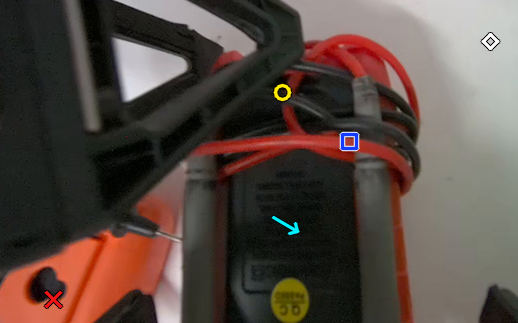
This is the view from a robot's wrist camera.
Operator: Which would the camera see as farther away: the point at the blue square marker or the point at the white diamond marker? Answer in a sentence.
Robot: The point at the white diamond marker, it's more distant.
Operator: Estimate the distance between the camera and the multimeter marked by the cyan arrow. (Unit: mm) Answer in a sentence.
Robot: I'd estimate 108 mm.
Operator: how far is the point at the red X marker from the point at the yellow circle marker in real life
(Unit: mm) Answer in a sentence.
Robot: I get 116 mm.
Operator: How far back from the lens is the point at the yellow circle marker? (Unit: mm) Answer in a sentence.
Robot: The depth is 109 mm.
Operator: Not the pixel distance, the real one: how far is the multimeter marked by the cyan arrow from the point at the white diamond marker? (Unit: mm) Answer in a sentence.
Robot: It's about 137 mm.
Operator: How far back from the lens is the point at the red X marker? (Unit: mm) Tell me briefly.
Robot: 153 mm.
